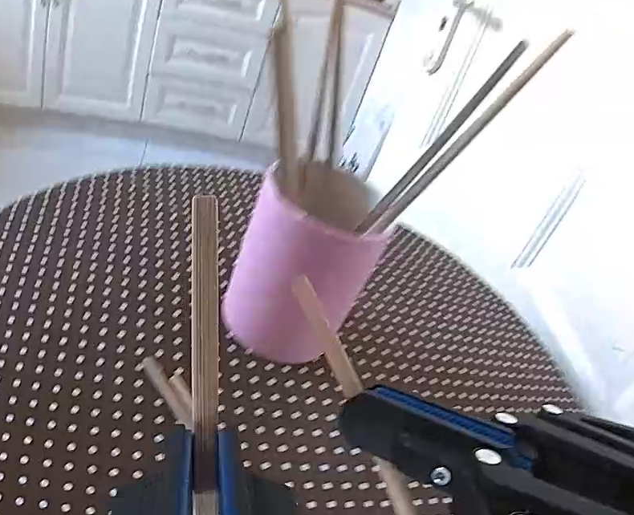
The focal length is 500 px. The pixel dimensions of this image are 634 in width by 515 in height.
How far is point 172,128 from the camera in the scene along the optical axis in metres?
1.85

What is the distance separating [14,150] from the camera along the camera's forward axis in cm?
148.6

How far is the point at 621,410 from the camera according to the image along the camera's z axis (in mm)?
458

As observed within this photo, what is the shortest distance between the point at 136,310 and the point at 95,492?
129 mm

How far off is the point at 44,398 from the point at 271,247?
151 mm

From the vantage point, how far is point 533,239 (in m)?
0.62

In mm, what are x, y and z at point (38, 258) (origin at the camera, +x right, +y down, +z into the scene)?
(-192, -3, 309)

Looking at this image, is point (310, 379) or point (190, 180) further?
point (190, 180)

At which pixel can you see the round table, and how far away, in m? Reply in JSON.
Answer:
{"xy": [10, 384], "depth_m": 0.230}

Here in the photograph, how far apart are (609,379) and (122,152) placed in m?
1.66

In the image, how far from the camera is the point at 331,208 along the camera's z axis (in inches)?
12.11

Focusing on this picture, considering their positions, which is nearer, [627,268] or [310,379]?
[310,379]

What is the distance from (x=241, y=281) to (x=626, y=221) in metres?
0.46

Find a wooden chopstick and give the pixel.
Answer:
(204, 304)

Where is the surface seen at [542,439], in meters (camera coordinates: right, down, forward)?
(0.076, 0.054, 0.141)

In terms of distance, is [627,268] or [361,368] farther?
[627,268]

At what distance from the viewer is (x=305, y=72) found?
1772mm

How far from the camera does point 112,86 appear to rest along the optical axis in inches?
66.03

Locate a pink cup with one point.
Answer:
[300, 265]

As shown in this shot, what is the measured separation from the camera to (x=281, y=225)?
0.26 meters
